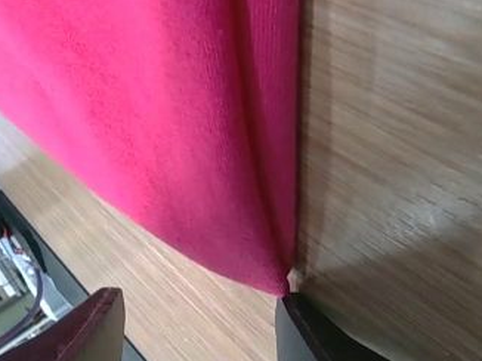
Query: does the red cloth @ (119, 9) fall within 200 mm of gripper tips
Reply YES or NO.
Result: YES
